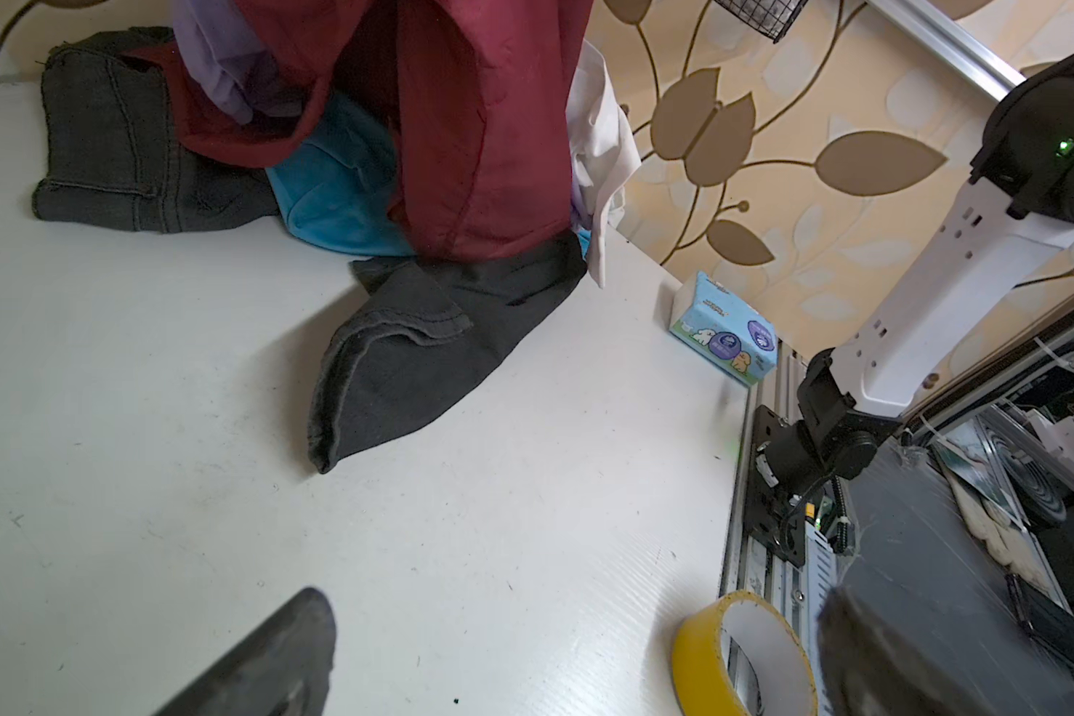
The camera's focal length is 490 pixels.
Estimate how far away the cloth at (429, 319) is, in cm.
39.6
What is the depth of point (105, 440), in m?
0.274
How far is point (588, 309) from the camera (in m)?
0.588
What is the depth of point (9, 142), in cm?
35.4
